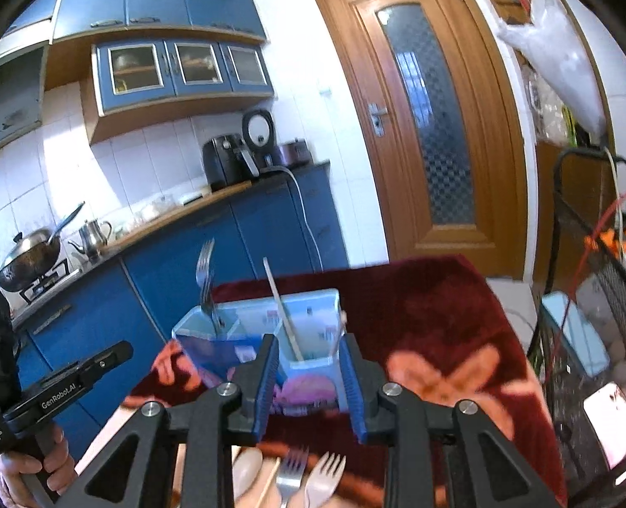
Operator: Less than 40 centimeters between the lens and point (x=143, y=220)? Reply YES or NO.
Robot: NO
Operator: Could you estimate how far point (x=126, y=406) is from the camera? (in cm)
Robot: approx. 28.2 centimeters
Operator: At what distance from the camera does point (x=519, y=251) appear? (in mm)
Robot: approx. 1096 millimeters
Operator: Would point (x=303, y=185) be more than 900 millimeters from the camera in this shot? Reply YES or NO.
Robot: YES
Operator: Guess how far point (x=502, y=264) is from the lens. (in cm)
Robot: approx. 118.3 centimeters
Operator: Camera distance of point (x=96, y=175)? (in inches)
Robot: approx. 33.9 inches
